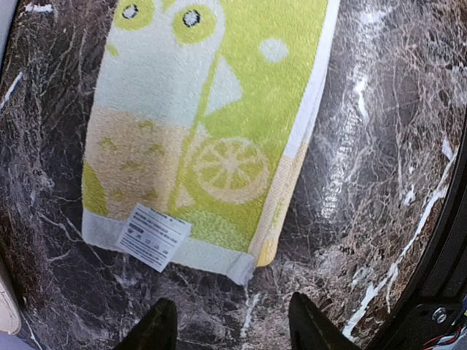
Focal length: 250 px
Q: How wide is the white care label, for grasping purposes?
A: about 3.2 cm
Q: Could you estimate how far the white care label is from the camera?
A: about 12.7 cm
